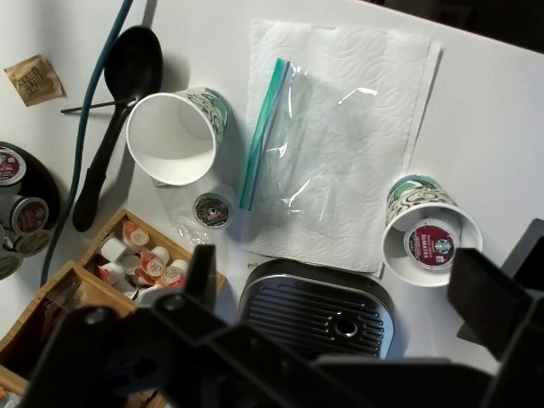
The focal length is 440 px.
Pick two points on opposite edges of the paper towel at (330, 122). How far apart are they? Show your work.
Actual size ≈ 28.2 cm
Edge pixels: (309, 261), (346, 26)
Size in the image = √((346 - 309)² + (261 - 26)²) = 238 px
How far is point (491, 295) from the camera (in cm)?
13.2
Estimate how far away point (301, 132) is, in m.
0.497
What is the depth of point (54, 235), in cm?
62.2
